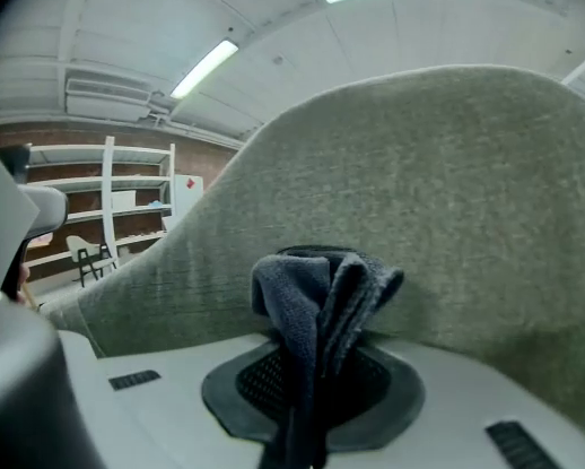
[request] Point [271, 104] nearer to the lens than point [212, 124]? (Y/N)
[reply] Y.
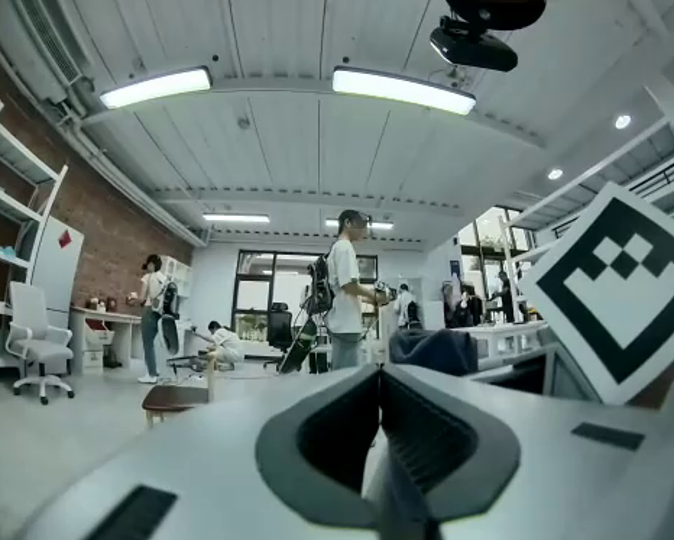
[request] Point [178, 235] nearer to the lens than point [191, 168]? (Y/N)
[reply] N.
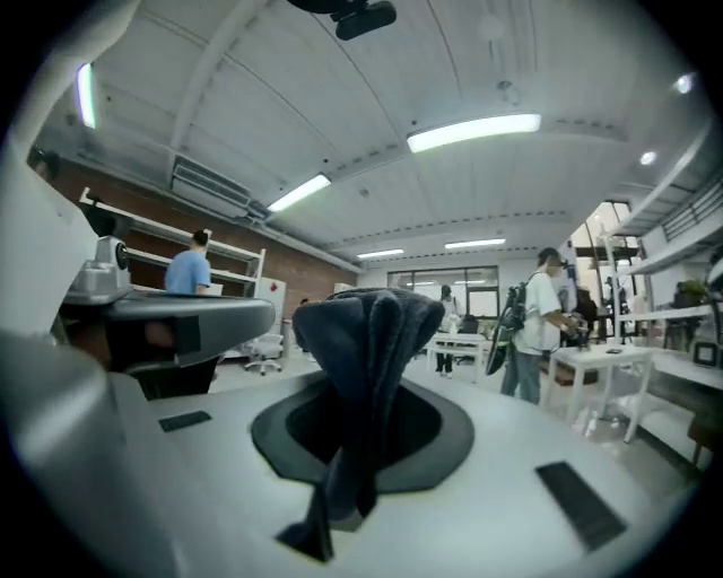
[request] Point [373, 133] nearer to the lens than point [502, 230]? (Y/N)
[reply] Y.
